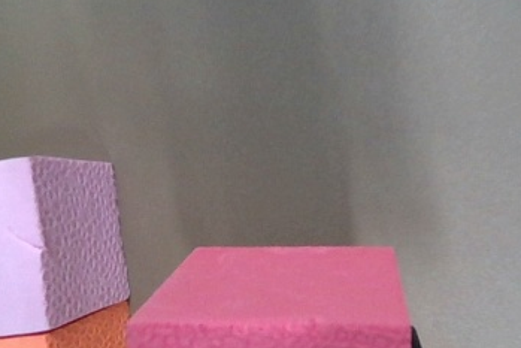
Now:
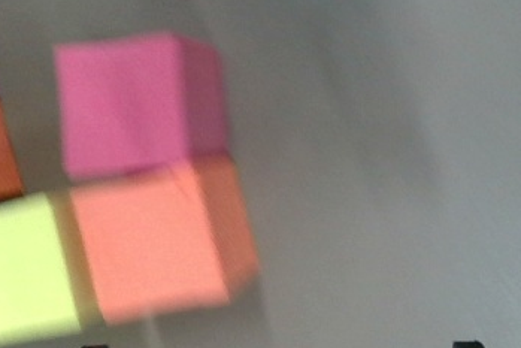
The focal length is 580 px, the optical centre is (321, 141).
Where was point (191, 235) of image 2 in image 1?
out of view
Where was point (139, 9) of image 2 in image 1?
[344, 222]
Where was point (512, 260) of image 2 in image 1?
out of view
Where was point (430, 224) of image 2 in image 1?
out of view
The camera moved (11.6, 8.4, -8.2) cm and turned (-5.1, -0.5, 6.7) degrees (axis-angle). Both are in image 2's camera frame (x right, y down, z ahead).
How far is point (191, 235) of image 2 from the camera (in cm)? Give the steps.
Match in image 1: out of view, so can't triangulate
Depth by eye ≈ 25.9 cm
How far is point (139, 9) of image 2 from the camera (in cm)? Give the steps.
Match in image 1: (344, 222)
Lens distortion: small
Without the rotation = (344, 222) rotated by (5.1, 0.5, -6.7) degrees = (355, 167)
Disparity in x = 355 − 139 = 216 px
Pixels from centre = 355 − 321 = 34 px
Depth = (focal length × move right − pixels from centre × move ahead) ÷ disparity = (580 × 11.6 − 34 × (-8.2)) ÷ 216 = (6728 − (-278.8)) ÷ 216 = 7006.8 ÷ 216 = 32.4 cm
